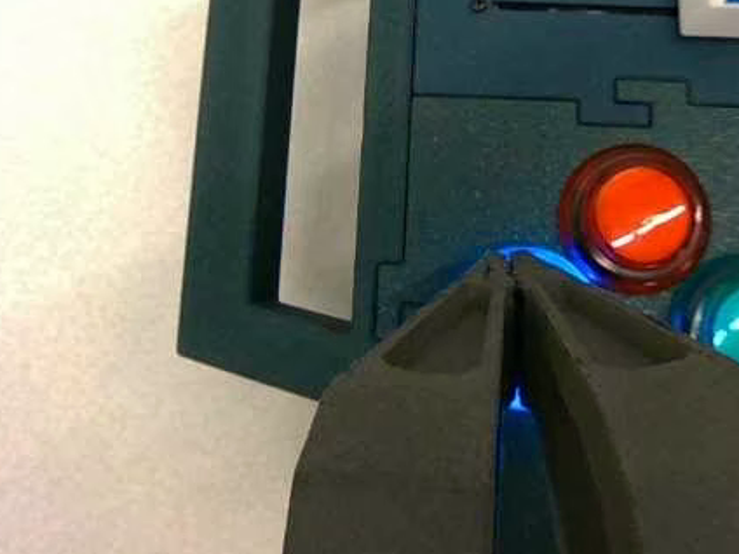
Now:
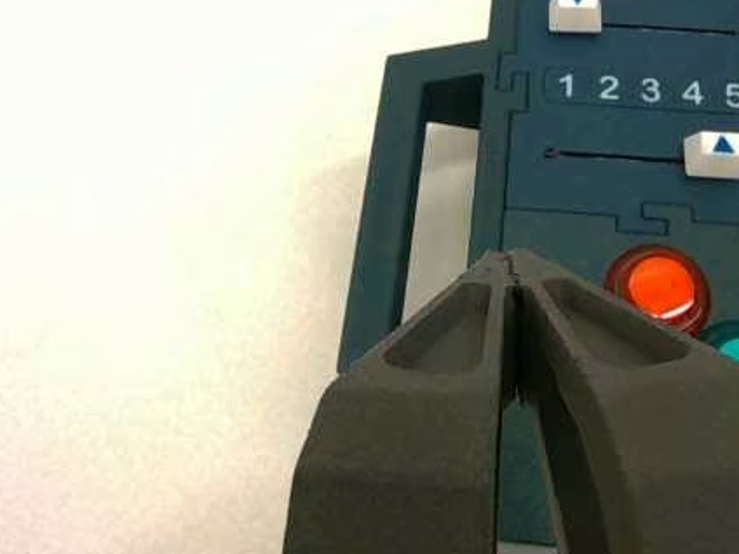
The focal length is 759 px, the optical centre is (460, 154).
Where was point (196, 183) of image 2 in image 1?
[9, 39]
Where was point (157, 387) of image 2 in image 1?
out of view
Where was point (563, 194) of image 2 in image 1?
[499, 69]
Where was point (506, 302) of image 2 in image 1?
on the gripper
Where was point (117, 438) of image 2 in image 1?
out of view
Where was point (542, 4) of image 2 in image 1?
out of view
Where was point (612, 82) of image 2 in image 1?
out of view
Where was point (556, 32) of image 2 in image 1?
out of view
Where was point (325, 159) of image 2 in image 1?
out of view
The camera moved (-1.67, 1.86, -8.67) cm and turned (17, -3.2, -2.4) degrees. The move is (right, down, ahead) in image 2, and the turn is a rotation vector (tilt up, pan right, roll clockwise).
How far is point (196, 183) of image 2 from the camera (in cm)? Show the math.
In image 1: (9, 39)
Lens distortion: small
With the camera's turn undone = (9, 39) rotated by (-17, 3.2, 2.4) degrees = (67, 249)
Parallax in x = 67 − 196 = -129 px
Pixels from centre = 67 − 460 = -393 px
Depth = (focal length × move right − pixels from centre × move ahead) / parallax = (759 × (-1.67) − (-393) × (-8.67)) / (-129) = (-1267.53 − 3407.31) / (-129) = -4674.84 / (-129) = 36.2 cm
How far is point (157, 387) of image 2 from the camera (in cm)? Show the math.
In image 1: out of view, so can't triangulate
Depth ≈ 31.5 cm
